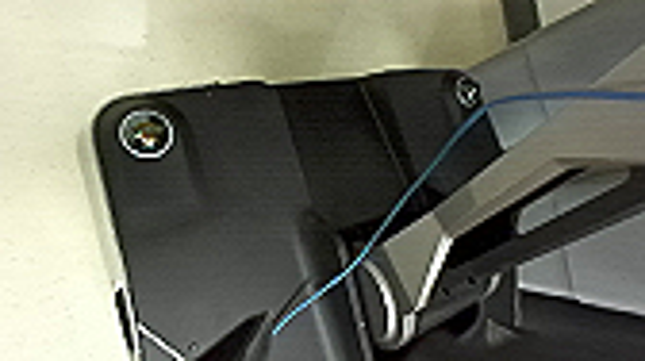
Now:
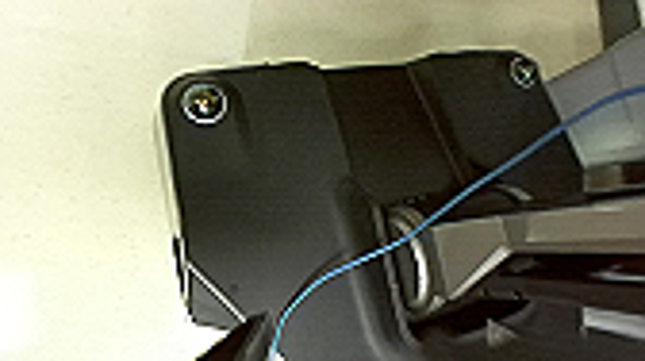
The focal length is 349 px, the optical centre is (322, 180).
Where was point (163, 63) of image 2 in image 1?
[80, 62]
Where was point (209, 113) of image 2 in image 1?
[153, 146]
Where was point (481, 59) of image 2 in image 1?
[430, 78]
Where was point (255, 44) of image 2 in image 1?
[191, 42]
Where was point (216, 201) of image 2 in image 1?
[166, 248]
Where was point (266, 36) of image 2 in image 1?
[204, 33]
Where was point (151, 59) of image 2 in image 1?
[64, 57]
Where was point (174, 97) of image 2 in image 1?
[111, 128]
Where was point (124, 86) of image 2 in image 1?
[30, 89]
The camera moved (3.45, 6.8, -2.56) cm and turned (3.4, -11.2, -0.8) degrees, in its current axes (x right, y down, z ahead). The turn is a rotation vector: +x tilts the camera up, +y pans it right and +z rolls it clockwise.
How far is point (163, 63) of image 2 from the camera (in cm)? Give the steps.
Match in image 1: (80, 62)
Lens distortion: small
Without the rotation = (80, 62) rotated by (-3.4, 11.2, 0.8) degrees = (174, 93)
Shift in y = 93 − 63 = 30 px
Pixels from centre = 93 − 180 = -87 px
Depth = (focal length × move down − pixels from centre × move ahead) ÷ shift = (349 × 6.8 − (-87) × (-2.56)) ÷ 30 = (2373.2 − 222.72) ÷ 30 = 2150.48 ÷ 30 = 71.7 cm
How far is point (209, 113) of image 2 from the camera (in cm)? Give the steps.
Match in image 1: (153, 146)
Lens distortion: small
Without the rotation = (153, 146) rotated by (-3.4, 11.2, 0.8) degrees = (232, 167)
Shift in y = 167 − 113 = 54 px
Pixels from centre = 167 − 180 = -13 px
Depth = (focal length × move down − pixels from centre × move ahead) ÷ shift = (349 × 6.8 − (-13) × (-2.56)) ÷ 54 = (2373.2 − 33.28) ÷ 54 = 2339.92 ÷ 54 = 43.3 cm
